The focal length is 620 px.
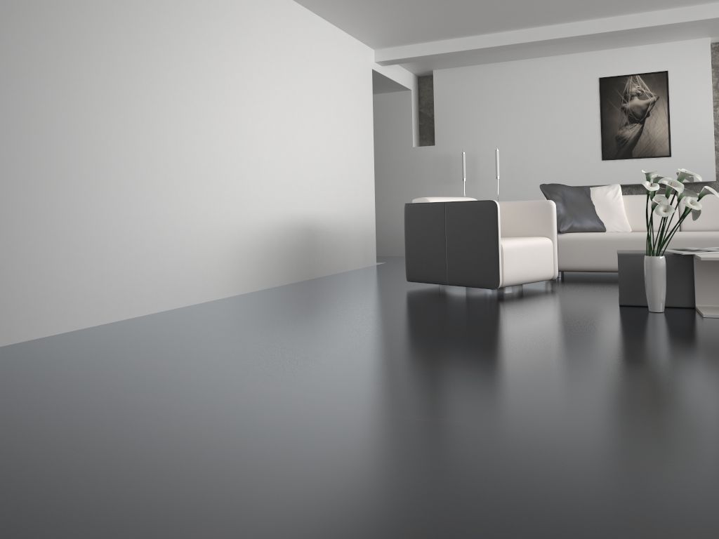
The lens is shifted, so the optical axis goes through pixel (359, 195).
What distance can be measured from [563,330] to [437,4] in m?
3.64

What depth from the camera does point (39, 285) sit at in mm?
3071

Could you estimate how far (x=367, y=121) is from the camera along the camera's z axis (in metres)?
6.97

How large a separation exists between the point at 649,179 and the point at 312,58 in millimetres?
3352

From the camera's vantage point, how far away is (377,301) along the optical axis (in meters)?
4.10

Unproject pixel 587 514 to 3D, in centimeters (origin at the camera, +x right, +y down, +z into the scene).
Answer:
(43, 60, 117)

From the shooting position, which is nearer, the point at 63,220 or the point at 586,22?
the point at 63,220

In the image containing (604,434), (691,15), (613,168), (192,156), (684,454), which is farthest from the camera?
(613,168)

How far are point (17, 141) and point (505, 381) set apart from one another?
8.16 feet

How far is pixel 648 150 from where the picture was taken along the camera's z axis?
722 centimetres

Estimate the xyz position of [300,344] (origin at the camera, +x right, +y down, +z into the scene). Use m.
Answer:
(-0.27, 0.67, 2.78)

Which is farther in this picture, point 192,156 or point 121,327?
point 192,156

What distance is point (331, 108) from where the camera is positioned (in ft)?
20.1

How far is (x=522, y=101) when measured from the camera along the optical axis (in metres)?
7.82

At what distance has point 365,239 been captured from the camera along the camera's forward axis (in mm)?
6810

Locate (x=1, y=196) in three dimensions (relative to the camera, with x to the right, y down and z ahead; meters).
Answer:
(-1.68, 0.00, 2.90)

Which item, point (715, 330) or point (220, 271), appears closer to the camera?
point (715, 330)

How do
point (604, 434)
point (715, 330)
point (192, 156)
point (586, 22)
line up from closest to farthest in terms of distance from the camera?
point (604, 434) → point (715, 330) → point (192, 156) → point (586, 22)

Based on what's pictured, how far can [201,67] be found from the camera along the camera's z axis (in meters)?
4.29

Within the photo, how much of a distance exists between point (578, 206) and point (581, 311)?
216 centimetres

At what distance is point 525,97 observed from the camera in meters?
7.82

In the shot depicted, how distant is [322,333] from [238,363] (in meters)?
0.65

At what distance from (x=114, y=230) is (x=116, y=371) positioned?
135 centimetres
